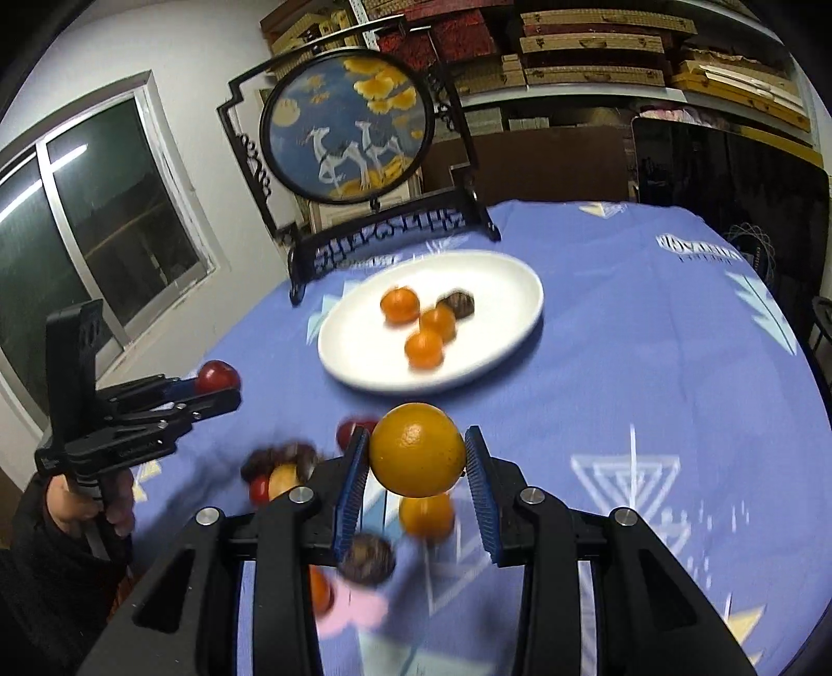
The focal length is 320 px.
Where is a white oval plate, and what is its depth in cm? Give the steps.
Location: (362, 350)
Edges: (320, 356), (542, 289)
Span in pixels = √((542 - 320)² + (356 - 289)²) = 232 px
Physical span ≈ 24.5 cm
Distance from the camera = focal length × physical span / span in pixels = 320 × 24.5 / 232 = 33.8 cm
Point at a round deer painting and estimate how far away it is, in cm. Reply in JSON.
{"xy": [348, 122], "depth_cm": 43.5}
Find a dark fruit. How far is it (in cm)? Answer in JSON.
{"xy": [215, 376], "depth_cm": 20.6}
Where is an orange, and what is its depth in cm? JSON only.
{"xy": [417, 446], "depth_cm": 10.8}
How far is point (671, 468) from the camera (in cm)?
16.5
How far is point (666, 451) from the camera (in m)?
0.18
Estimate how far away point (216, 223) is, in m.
1.14
